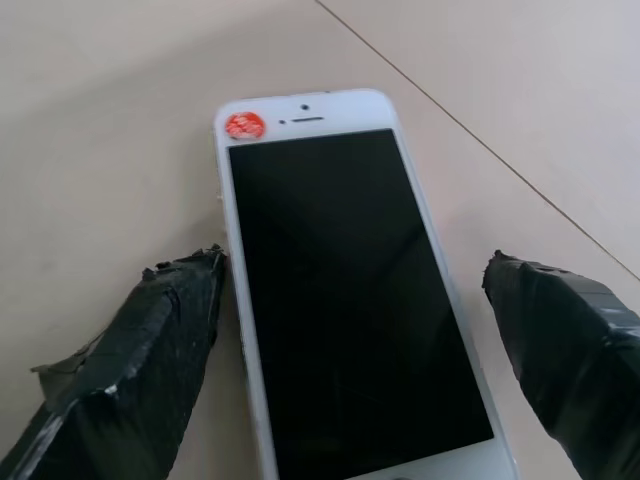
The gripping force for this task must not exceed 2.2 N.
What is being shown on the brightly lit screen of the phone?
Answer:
Nothing; the screen is dark.
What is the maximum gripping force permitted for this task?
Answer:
The maximum permitted gripping force is 2.2 N.
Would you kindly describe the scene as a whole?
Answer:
A white smartphone with a dark screen and a round red sticker near its top left corner lies face up on a pale surface. Two gripper fingers wrapped in black material extend into view on either side of it. A thin dark line crosses the surface at the upper right.
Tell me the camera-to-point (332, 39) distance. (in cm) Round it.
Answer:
15 cm.
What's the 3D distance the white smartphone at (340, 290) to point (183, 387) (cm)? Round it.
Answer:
4 cm.
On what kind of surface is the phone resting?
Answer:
The phone is resting on a pale, flat surface with a thin dark line running across it.
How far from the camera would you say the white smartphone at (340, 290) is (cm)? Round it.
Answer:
9 cm.
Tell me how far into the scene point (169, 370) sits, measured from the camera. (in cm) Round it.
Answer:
7 cm.
